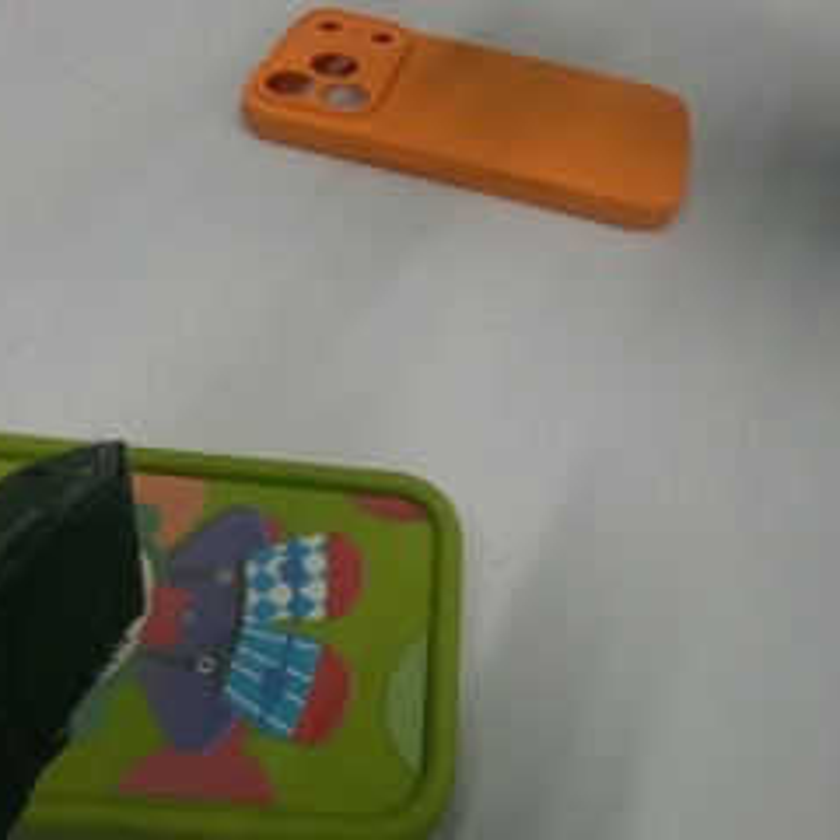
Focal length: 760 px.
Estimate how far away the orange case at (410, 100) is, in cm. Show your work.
Real size: about 15.2 cm
Edges: (260, 63), (688, 169)
Size in pixels = sqrt((688 - 260)^2 + (169 - 63)^2) = 441 px
Distance from the camera = focal length * real size / size in pixels = 760 * 15.2 / 441 = 26.2 cm
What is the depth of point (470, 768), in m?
0.15
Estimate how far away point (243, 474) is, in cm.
16.6
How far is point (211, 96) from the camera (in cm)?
27.0
